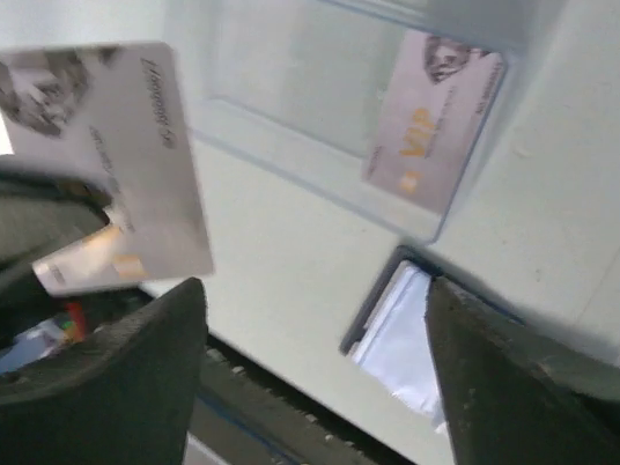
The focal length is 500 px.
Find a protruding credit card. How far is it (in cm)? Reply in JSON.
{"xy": [448, 73], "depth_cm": 24.0}
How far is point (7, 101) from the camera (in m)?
0.119
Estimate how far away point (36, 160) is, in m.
0.128
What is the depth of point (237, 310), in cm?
41.0
